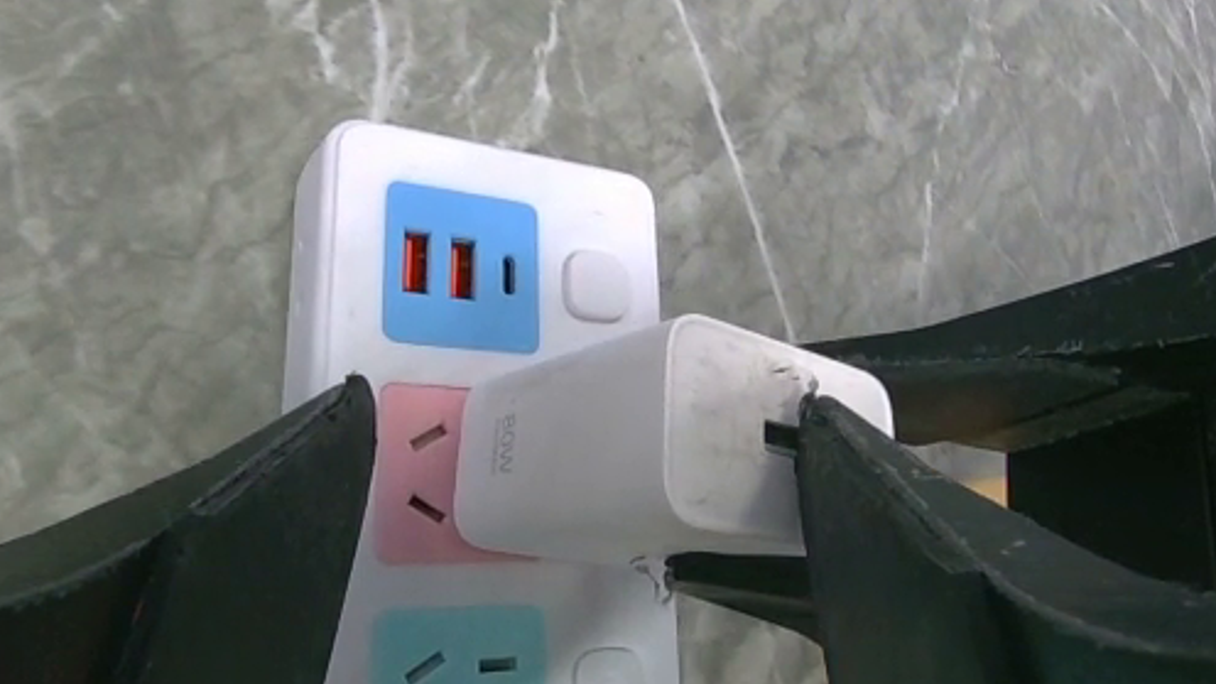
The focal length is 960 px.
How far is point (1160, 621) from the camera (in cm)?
6.6
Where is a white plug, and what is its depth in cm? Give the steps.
Position in the image: (614, 452)
Edge pixels: (666, 325), (679, 550)
Span in the image = √((679 − 666)² + (550 − 325)²) = 225 px
Physical span ≈ 3.4 cm
Distance from the camera = focal length × physical span / span in the image = 960 × 3.4 / 225 = 14.5 cm
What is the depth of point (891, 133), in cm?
33.1
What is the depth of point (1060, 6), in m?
0.417
